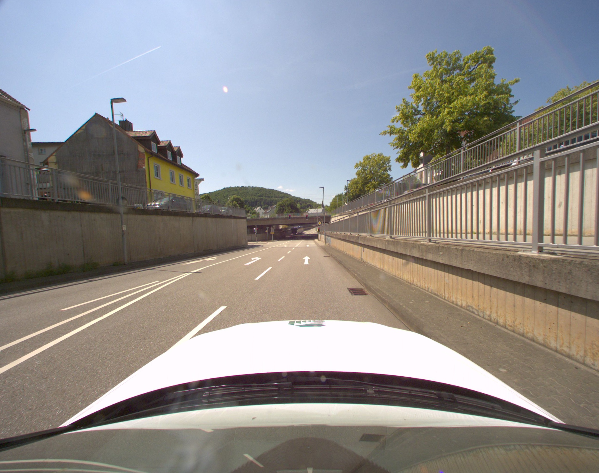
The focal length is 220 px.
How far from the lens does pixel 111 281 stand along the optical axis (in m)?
7.81

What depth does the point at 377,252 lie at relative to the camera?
8.74m

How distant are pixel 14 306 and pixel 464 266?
31.4ft

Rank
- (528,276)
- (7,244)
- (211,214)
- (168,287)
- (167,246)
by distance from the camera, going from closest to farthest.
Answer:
(528,276)
(168,287)
(7,244)
(167,246)
(211,214)

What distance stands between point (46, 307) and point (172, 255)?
39.2 ft

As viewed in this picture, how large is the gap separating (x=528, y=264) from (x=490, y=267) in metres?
0.57

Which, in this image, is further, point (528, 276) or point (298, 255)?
point (298, 255)

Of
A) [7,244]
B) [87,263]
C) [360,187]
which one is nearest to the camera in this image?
[7,244]

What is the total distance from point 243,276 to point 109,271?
21.0 ft

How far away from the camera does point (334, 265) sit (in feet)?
36.4

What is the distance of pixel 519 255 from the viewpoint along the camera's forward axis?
109 inches

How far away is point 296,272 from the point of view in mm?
9012

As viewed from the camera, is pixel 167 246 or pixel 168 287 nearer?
pixel 168 287

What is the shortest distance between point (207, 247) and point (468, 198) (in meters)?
21.9

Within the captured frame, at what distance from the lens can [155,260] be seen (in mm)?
14002

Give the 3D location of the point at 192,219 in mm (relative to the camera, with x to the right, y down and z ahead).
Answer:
(-9556, -1295, 19203)

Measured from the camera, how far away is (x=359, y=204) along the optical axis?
2728cm

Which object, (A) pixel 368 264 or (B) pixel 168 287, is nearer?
(B) pixel 168 287

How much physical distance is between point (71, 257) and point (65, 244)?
58cm

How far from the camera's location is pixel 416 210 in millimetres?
5661

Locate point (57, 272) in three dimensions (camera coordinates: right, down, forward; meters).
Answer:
(-9.55, 1.42, 8.69)

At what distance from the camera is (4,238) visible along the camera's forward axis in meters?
7.29

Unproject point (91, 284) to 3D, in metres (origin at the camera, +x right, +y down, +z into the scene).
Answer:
(-6.99, 1.61, 7.38)
